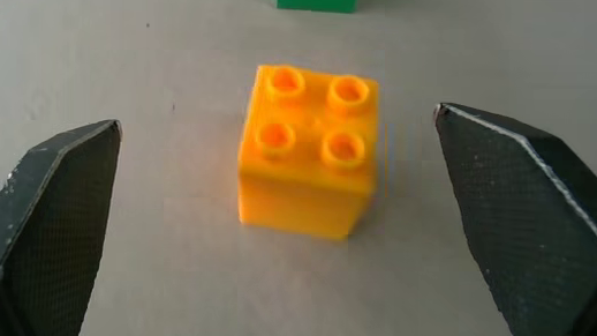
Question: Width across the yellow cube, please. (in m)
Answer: 0.031 metres

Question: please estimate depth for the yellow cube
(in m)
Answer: 0.103 metres

